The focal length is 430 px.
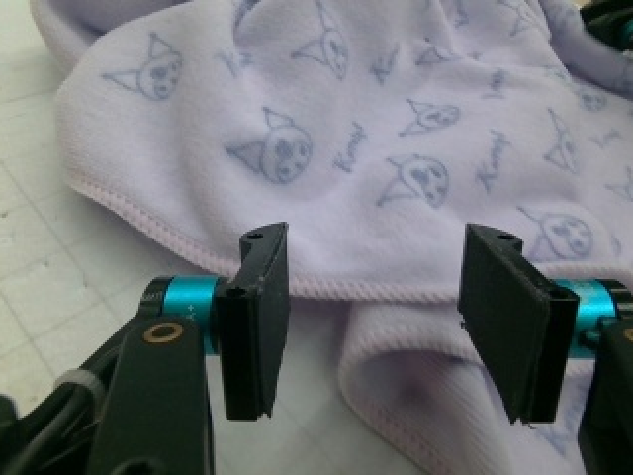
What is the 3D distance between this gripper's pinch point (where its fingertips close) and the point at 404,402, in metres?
0.035

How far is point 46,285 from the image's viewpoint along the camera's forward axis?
5.10 inches

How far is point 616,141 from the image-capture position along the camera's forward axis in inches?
9.08

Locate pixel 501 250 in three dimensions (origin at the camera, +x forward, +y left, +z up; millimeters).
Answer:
(86, -38, -3)

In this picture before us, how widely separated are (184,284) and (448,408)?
6.1 cm

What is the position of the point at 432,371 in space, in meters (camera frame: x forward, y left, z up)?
(0.096, -0.026, -0.030)

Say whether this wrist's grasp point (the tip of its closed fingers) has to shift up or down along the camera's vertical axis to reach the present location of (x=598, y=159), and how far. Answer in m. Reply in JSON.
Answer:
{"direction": "up", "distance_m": 0.048}

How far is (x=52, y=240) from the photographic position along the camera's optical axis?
0.139 m

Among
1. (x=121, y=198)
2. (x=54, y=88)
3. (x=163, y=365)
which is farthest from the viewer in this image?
(x=54, y=88)

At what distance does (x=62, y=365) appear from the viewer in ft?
0.382

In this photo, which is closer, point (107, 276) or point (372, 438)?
point (372, 438)

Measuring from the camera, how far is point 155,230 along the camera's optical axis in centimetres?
12.0

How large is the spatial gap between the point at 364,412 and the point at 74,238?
106mm

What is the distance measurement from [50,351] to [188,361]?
0.077 meters

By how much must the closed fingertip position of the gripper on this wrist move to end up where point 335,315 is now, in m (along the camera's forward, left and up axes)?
(0.010, 0.009, -0.015)

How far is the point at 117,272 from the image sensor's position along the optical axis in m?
0.136

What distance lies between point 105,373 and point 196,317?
0.016 meters

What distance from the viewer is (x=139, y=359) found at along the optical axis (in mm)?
64

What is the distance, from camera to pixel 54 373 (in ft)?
0.377

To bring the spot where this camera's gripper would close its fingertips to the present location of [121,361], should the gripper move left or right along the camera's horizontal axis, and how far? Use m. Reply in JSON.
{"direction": "left", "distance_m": 0.043}

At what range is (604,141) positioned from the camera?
228 mm

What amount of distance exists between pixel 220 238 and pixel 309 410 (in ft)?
0.177

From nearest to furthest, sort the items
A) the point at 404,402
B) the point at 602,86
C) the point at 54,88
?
the point at 404,402
the point at 54,88
the point at 602,86

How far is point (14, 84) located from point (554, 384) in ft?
0.716

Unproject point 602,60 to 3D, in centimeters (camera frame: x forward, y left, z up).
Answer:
(26.5, -18.3, 11.3)

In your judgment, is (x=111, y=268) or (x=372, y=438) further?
(x=111, y=268)

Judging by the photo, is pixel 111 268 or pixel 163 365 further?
pixel 111 268
